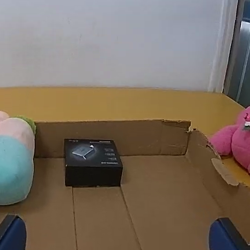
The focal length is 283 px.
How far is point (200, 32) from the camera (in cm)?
101.1
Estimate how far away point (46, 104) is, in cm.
83.1
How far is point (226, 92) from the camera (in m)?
1.132
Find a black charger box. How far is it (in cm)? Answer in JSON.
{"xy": [92, 161], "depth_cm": 48.2}
